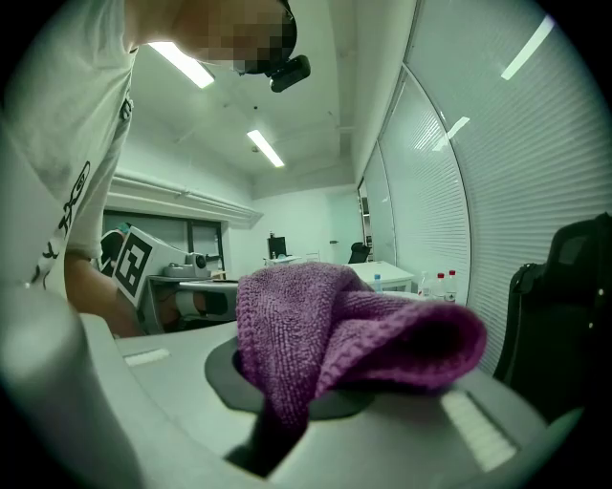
**Please tell me the depth of the surface at (262, 139) as seen from the camera.
[A] 3.99 m
[B] 2.10 m**
B

**Under 9 m from the camera, the surface at (306, 201)?
[A] Yes
[B] No**
A

**please estimate depth for the surface at (240, 226)
[A] 3.96 m
[B] 7.44 m
[C] 26.24 m
[D] 13.97 m**
A

**The surface at (355, 245) is how far from the camera?
[A] 1.32 m
[B] 5.25 m
[C] 0.66 m
[D] 2.63 m**
D

**Could you estimate how far the surface at (289, 112) is from the camera?
[A] 3.32 m
[B] 0.89 m
[C] 1.39 m
[D] 2.15 m**
D

**Now find how far the surface at (289, 112) is from the surface at (355, 245).
[A] 1.68 m
[B] 2.81 m**
B

**closest to cam between the surface at (399, 237) and the surface at (421, 265)?
[A] the surface at (399, 237)
[B] the surface at (421, 265)**
B

